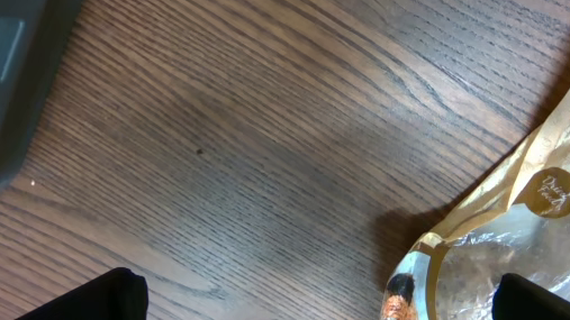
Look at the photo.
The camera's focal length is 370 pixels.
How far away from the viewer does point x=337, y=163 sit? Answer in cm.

~18.6 centimeters

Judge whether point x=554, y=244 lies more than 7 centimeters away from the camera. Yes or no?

yes

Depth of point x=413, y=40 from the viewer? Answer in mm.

~167 millimeters

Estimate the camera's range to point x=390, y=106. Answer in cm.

~17.5 centimeters

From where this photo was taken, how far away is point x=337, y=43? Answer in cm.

~17.3 centimeters

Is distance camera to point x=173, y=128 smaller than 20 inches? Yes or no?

yes

